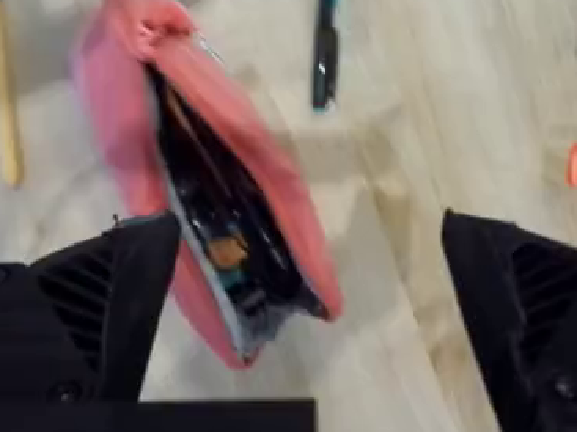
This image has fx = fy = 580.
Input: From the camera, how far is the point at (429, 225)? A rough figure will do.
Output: 42 cm
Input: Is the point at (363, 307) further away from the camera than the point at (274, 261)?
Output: yes
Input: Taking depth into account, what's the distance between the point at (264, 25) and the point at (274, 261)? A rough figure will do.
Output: 15 cm
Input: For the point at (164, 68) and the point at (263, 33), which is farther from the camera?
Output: the point at (263, 33)
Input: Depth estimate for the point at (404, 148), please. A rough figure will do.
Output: 41 cm
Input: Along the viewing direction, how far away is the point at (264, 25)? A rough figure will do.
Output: 38 cm
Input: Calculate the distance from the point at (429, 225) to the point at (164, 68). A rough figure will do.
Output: 23 cm
